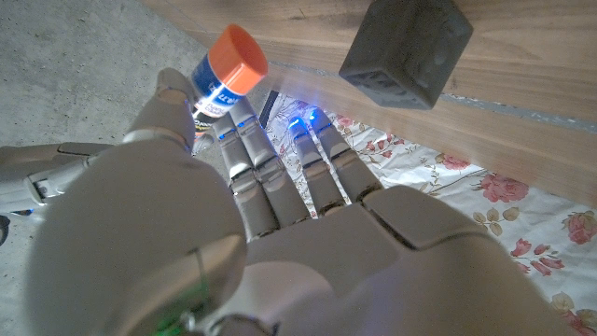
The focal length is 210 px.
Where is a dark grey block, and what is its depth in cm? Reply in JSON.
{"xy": [405, 47], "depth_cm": 12.8}
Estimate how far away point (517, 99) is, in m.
0.180
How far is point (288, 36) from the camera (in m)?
0.297
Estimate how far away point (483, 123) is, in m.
0.246
